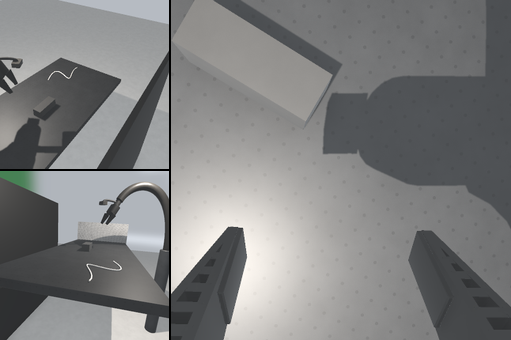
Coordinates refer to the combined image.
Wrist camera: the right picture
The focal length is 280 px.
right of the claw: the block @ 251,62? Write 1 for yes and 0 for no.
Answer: 0
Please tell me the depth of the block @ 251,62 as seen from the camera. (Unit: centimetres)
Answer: Depth: 25.1cm.
